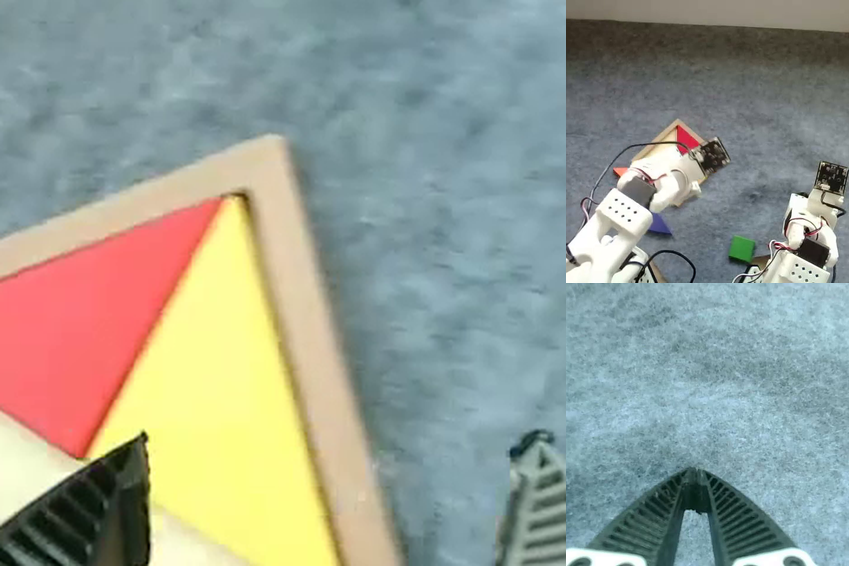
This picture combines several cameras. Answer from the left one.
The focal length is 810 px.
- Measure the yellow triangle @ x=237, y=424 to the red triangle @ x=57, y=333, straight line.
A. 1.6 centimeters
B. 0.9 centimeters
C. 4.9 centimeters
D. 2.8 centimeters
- C
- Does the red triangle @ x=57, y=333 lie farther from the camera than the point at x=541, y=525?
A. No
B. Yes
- B
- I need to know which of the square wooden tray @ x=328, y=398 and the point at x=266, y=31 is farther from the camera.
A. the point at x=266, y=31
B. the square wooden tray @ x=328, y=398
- A
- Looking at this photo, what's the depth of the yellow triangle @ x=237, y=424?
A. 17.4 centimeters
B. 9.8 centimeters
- A
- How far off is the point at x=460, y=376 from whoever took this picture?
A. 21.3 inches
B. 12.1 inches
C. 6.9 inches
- C
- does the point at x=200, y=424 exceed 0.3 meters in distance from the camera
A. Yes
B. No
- B
